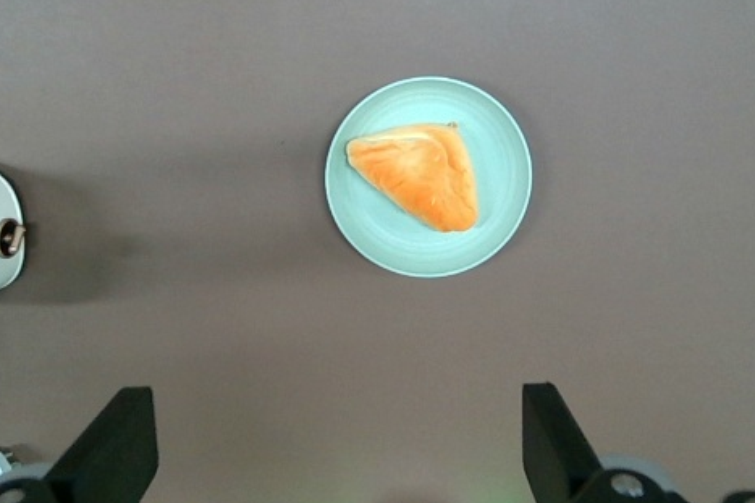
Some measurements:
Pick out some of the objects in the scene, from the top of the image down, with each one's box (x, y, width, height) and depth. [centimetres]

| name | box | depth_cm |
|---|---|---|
| light green plate | [325, 78, 207, 199] | 62.9 |
| bread slice | [346, 123, 133, 110] | 59.6 |

